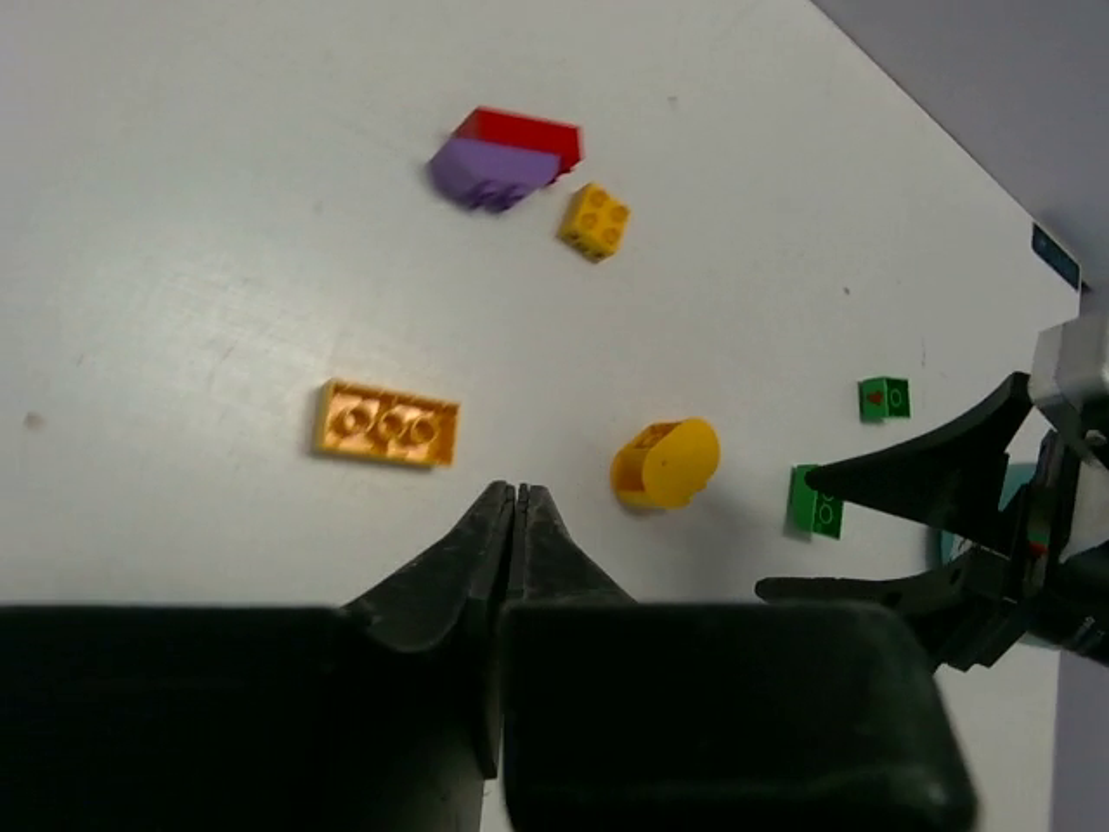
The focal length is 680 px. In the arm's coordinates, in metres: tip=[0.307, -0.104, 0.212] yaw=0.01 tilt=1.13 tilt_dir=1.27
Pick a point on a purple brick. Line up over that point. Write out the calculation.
Purple brick: pixel (479, 174)
Going straight down, the gripper lands at: (298, 511)
Error right in the picture ≈ 0.069 m
Error up in the picture ≈ 0.170 m
Picture right, in the arm's axes = (cos(yaw), sin(yaw)) = (cos(0.01), sin(0.01)) = (1.000, 0.010)
Picture up, in the arm's axes = (-sin(yaw), cos(yaw)) = (-0.010, 1.000)
Move = error right × picture right + error up × picture up = 0.069 × (1.000, 0.010) + 0.170 × (-0.010, 1.000) = (0.067, 0.171) m
Target = tip + move = (0.307, -0.104) + (0.067, 0.171) = (0.374, 0.067) m
Length of the move = √(0.067² + 0.171²) = 0.184 m
Lined up before the move (within 0.02 m)? 0.184 ≥ 0.02, so no
